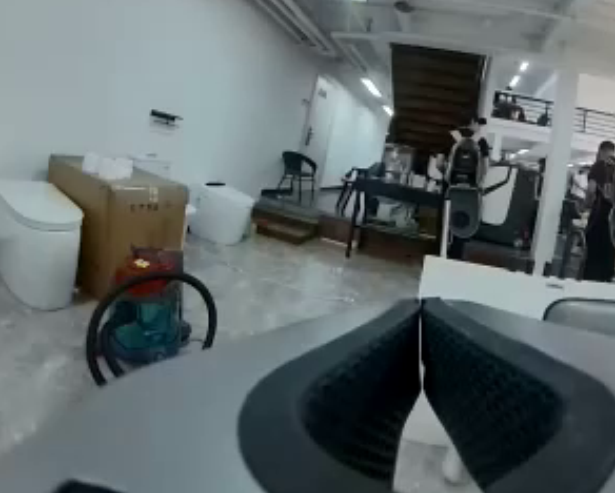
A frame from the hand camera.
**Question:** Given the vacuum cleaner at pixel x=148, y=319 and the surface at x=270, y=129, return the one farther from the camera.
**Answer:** the surface at x=270, y=129

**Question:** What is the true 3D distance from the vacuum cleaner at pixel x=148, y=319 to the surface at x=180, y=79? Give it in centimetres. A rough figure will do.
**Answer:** 219cm

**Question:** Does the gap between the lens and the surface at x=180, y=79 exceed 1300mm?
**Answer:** yes

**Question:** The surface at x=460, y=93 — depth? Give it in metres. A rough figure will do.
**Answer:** 3.78m

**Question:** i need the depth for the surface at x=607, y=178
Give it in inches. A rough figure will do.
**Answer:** 83in

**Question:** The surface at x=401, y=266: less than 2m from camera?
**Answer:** no

